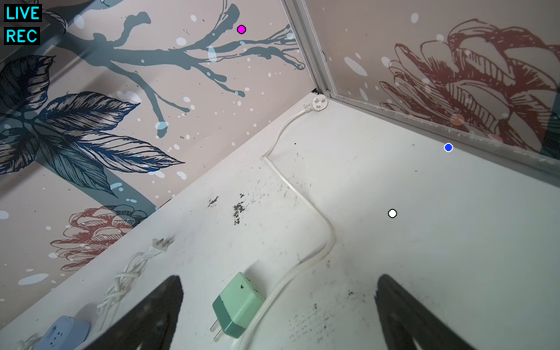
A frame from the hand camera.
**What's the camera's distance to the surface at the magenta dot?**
0.449 m.

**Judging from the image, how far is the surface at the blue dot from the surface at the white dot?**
0.104 m.

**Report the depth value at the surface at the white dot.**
0.214 m.

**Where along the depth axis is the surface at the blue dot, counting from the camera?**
0.230 m.

